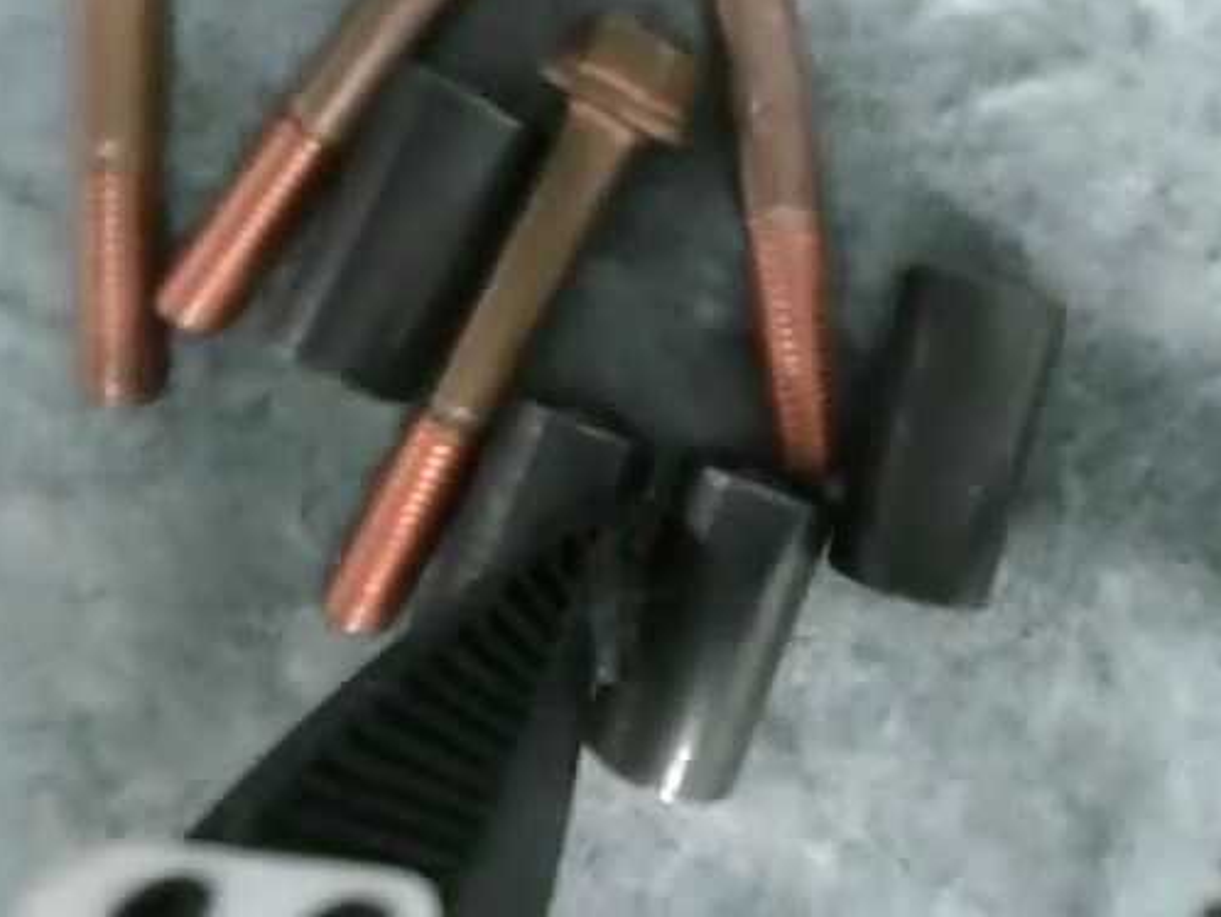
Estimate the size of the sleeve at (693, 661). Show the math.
Real size ≈ 3.4 cm
Edges: (646, 786), (762, 481)
Apparent size = √((762 - 646)² + (786 - 481)²) = 326 px
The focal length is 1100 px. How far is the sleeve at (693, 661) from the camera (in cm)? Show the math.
Depth = focal length · real size / apparent size = 1100 · 3.4 / 326 = 11.5 cm
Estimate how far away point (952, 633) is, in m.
0.126
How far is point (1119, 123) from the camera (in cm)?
12.4
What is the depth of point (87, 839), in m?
0.133
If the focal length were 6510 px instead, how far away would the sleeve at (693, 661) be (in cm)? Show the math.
Depth = focal length · real size / apparent size = 6510 · 3.4 / 326 = 67.9 cm
